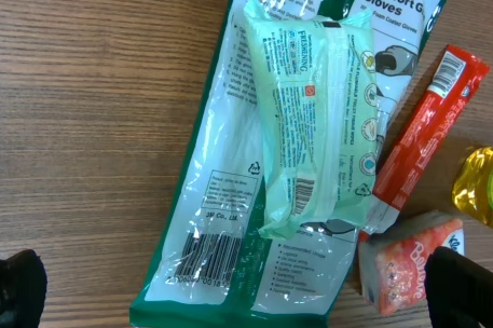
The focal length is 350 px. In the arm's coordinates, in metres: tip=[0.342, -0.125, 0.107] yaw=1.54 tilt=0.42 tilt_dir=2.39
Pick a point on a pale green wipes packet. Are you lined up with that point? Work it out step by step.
Pale green wipes packet: at (311, 54)
Where the gripper would land: (189, 179)
Gap right in the picture: about 0.059 m
Gap up in the picture: about 0.067 m
Picture right, in the arm's axes = (cos(yaw), sin(yaw)) = (cos(1.54), sin(1.54)) = (0.031, 1.000)
Picture up, in the arm's axes = (-sin(yaw), cos(yaw)) = (-1.000, 0.031)
Move = gap right * picture right + gap up * picture up = 0.059 * (0.031, 1.000) + 0.067 * (-1.000, 0.031) = (-0.065, 0.061) m
New position = tip + move = (0.342, -0.125) + (-0.065, 0.061) = (0.277, -0.064) m
Distance to move = sqrt((-0.065)^2 + 0.061^2) = 0.089 m
Lined up (within 0.02 m)? 0.089 >= 0.02, so no
